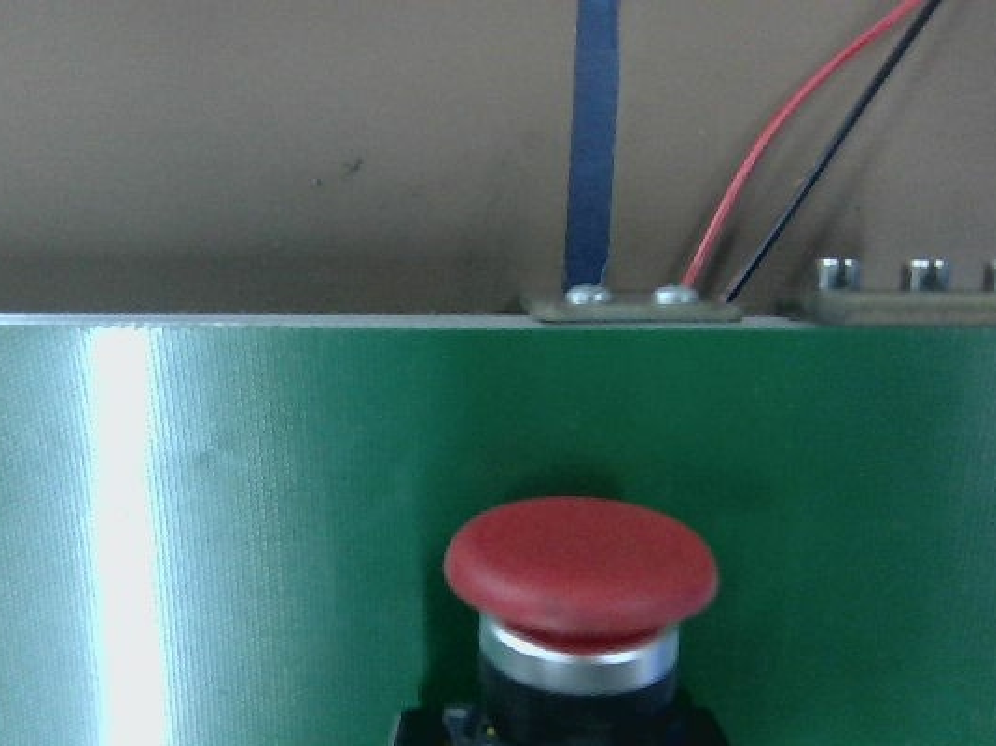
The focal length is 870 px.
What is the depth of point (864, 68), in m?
0.197
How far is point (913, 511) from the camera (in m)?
0.146
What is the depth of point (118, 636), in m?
0.155
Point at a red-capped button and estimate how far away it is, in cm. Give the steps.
Pixel: (581, 573)
Edge pixels: (446, 574), (717, 574)
Size in the image = 717 − 446 = 271 px
True size ≈ 4.1 cm
Distance from the camera = focal length × true size / size in the image = 870 × 4.1 / 271 = 13.2 cm
